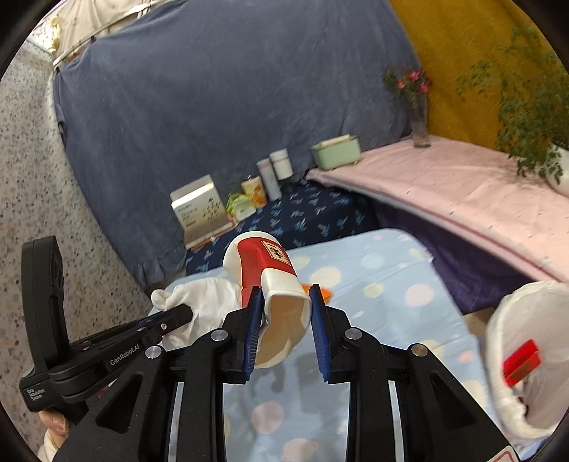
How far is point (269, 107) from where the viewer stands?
853mm

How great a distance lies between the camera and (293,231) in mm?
716

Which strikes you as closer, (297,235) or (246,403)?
(246,403)

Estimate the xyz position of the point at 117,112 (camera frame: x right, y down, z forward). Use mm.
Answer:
(-714, -534, 606)

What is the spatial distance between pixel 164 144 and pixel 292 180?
624mm

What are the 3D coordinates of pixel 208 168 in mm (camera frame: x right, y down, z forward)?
(-345, -313, 907)

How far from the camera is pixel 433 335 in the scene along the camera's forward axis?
8.82 inches

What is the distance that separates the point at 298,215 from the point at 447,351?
0.645m

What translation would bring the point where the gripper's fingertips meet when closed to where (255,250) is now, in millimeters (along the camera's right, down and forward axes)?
(-23, -29, 24)

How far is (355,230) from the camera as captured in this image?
817 millimetres

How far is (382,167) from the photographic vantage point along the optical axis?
0.751 meters

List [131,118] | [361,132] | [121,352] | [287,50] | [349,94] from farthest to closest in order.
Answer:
[361,132] → [349,94] → [287,50] → [131,118] → [121,352]

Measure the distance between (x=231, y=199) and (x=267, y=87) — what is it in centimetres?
53.9

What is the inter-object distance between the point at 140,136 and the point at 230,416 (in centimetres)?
98.9

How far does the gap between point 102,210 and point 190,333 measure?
2.925 ft

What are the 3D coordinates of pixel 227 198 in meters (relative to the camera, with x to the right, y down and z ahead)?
(-0.274, -0.186, 0.983)

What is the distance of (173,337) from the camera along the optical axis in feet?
0.541

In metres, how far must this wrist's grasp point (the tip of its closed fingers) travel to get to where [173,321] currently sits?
0.107

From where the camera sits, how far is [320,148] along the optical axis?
2.781 feet

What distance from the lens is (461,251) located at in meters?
0.495

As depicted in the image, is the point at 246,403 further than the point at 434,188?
No

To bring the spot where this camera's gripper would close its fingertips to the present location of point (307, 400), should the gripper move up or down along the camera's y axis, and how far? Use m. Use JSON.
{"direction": "down", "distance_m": 0.164}

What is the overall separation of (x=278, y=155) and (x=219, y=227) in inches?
16.44

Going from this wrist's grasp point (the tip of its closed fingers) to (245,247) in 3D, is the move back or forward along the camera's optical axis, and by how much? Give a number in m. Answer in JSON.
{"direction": "forward", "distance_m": 0.033}

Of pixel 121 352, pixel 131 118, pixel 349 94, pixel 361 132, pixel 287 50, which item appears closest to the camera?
pixel 121 352

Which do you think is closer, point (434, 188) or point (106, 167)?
point (434, 188)

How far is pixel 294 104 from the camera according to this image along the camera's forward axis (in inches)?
34.28
